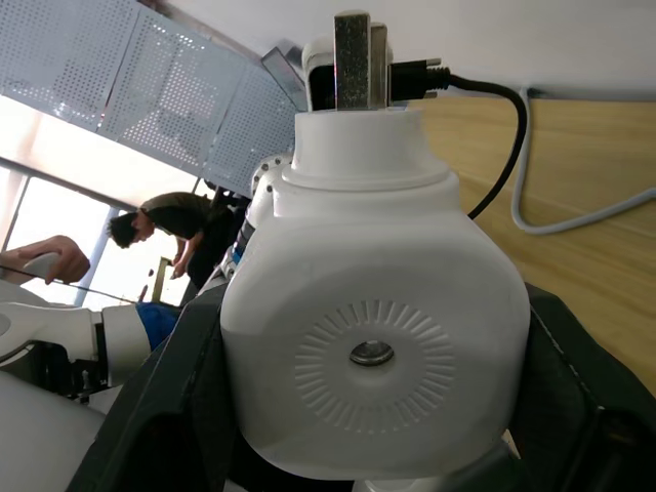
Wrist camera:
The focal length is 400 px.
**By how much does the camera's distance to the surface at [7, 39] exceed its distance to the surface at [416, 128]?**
Close to 1097 millimetres.

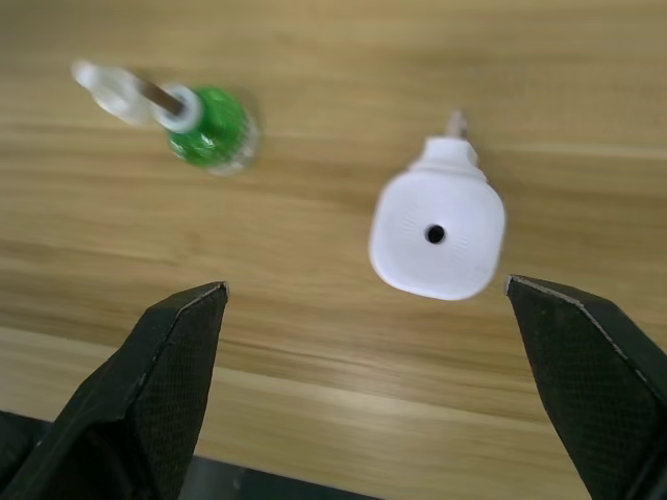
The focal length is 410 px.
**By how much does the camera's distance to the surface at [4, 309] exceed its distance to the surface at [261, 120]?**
Close to 35 millimetres.

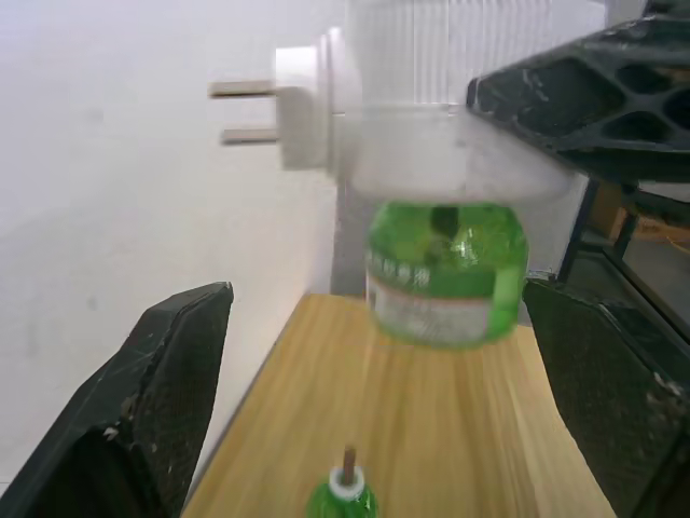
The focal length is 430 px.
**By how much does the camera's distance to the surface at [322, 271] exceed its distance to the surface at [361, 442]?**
Close to 314 millimetres.

